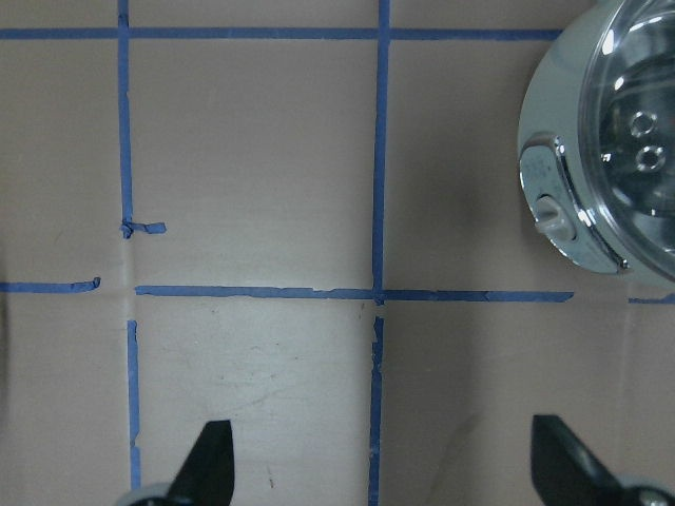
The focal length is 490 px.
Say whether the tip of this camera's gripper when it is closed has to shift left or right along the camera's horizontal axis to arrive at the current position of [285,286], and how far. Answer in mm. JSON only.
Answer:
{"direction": "left", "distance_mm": 66}

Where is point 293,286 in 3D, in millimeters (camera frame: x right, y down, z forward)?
(-46, 33, 466)

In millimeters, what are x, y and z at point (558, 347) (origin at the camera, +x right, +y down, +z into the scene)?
(206, 91, 464)

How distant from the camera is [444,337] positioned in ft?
1.532

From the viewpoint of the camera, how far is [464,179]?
0.451 metres

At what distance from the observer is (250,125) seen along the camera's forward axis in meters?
0.452

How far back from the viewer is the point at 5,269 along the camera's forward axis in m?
0.473

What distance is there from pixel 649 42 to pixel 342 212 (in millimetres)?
271

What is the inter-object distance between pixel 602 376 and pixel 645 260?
0.186 m

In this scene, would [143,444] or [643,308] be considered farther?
[143,444]

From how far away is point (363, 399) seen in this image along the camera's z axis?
0.476m

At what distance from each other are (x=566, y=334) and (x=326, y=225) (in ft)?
0.822

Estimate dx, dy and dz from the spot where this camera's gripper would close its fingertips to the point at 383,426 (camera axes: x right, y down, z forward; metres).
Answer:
(0.029, 0.113, 0.318)

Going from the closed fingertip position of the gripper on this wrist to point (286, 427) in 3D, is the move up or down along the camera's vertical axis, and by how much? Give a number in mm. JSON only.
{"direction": "down", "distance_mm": 115}

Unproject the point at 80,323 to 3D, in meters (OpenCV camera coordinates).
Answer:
(-0.256, 0.070, 0.477)

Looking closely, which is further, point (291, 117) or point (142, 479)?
point (142, 479)

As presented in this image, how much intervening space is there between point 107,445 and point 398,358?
30.5cm

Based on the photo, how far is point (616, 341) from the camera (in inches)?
18.18

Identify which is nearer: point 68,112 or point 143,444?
point 68,112

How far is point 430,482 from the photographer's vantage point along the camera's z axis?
0.483 metres

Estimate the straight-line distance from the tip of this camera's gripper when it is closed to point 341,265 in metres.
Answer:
0.306

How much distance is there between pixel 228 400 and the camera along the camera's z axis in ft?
1.576

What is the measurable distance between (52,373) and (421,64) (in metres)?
0.464

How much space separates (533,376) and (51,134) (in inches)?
20.16

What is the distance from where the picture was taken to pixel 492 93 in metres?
0.441
